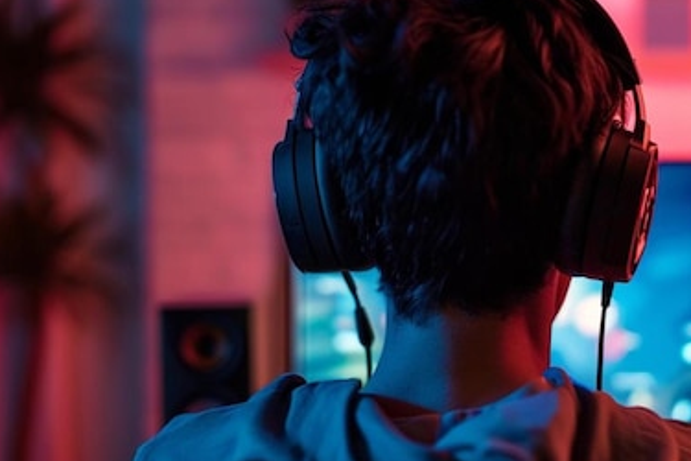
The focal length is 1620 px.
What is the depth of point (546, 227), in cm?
93.1
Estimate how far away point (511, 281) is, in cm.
92.5
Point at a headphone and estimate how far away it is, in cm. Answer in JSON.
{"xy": [585, 218], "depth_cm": 94.1}
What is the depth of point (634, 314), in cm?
156.4
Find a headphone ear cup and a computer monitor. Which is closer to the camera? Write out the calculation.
Headphone ear cup: at (610, 211), depth ≈ 95.7 cm
Computer monitor: at (684, 308), depth ≈ 156.8 cm
Compare the depths: 95.7 < 156.8
Answer: headphone ear cup
